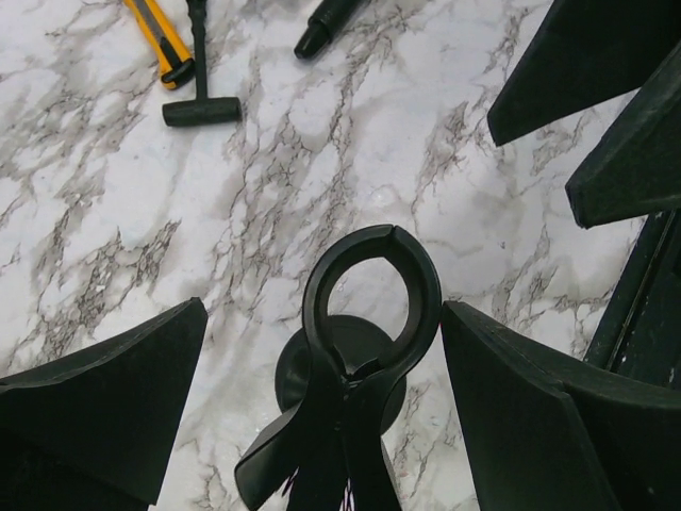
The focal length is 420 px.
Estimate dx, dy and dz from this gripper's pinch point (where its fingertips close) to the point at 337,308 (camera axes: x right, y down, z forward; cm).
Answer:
(0.1, 2.3, 22.0)

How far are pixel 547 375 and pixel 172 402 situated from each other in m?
0.100

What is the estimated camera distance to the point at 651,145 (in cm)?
9.1

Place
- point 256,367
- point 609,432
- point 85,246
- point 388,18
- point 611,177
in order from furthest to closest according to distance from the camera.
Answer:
point 388,18 → point 85,246 → point 256,367 → point 611,177 → point 609,432

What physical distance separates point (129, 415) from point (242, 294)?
0.279 m

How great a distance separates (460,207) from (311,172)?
0.146 meters

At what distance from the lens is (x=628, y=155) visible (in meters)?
0.093

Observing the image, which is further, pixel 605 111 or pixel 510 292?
pixel 605 111

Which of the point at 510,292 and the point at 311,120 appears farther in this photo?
the point at 311,120

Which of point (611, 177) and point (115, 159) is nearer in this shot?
point (611, 177)

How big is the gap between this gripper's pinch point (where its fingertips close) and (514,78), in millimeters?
125

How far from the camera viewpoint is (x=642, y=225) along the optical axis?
39.4 cm

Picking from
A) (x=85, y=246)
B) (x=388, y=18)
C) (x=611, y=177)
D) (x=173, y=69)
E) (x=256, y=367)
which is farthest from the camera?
(x=388, y=18)

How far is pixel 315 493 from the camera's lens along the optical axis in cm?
12.4

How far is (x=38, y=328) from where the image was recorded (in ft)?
1.183

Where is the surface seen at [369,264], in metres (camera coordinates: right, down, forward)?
(0.024, 0.004, 0.379)

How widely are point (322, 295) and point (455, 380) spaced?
50mm

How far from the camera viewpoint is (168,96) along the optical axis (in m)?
0.419

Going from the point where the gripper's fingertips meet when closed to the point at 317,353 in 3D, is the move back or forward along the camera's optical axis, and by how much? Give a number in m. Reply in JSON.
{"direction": "back", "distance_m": 0.021}

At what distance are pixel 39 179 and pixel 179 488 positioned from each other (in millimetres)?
312

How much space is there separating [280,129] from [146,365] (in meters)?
0.347

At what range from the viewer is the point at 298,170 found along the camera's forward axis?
0.401 meters

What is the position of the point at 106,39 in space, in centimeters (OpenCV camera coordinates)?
(-25.0, -23.3, 43.5)

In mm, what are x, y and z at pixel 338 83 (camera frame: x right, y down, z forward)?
(-5, -182, 426)

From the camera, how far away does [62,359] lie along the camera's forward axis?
9.2cm

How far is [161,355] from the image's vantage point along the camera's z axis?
112mm

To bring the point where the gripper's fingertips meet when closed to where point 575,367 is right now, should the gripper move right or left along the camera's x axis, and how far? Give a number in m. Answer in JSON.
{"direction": "right", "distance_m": 0.055}
